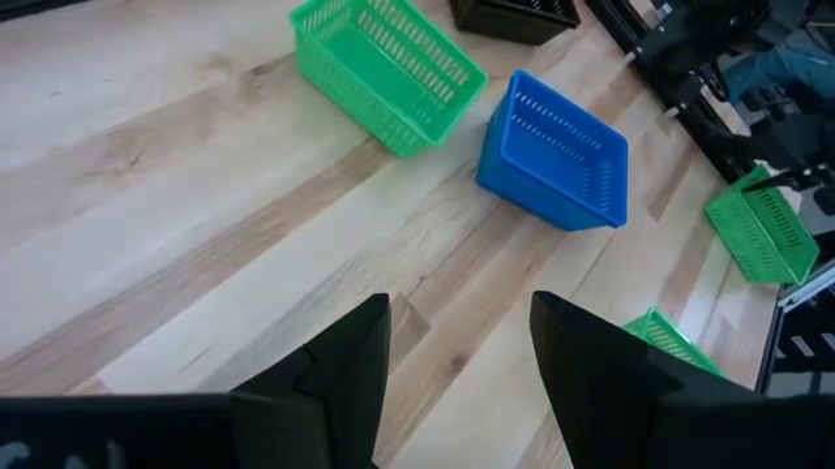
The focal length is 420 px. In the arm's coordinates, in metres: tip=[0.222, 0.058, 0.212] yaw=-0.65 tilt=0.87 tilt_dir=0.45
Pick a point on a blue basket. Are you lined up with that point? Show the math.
Blue basket: at (555, 155)
Going straight down, the gripper lands at: (286, 376)
Offset right in the image ≈ 0.264 m
Offset up in the image ≈ 0.248 m
Image right, in the arm's axes = (cos(yaw), sin(yaw)) = (cos(-0.65), sin(-0.65)) = (0.796, -0.605)
Image up, in the arm's axes = (-sin(yaw), cos(yaw)) = (0.605, 0.796)
Move = offset right × image right + offset up × image up = 0.264 × (0.796, -0.605) + 0.248 × (0.605, 0.796) = (0.360, 0.038) m
Target = tip + move = (0.222, 0.058) + (0.360, 0.038) = (0.582, 0.096) m
Length of the move = √(0.360² + 0.038²) = 0.362 m
Lined up (within 0.02 m)? 0.362 ≥ 0.02, so no
